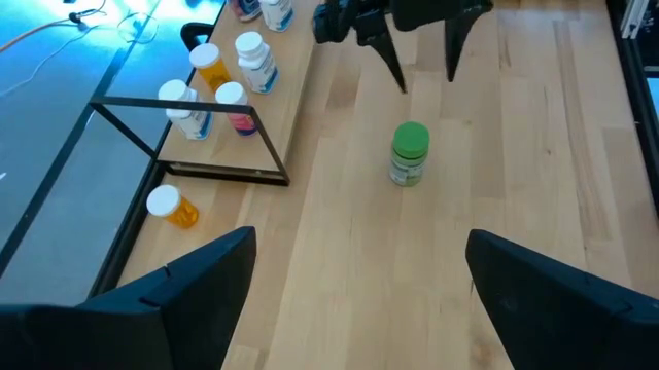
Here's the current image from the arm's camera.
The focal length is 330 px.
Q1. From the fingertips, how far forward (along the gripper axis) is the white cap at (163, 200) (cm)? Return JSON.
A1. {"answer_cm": 31.5}

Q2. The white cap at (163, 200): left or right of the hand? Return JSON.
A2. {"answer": "left"}

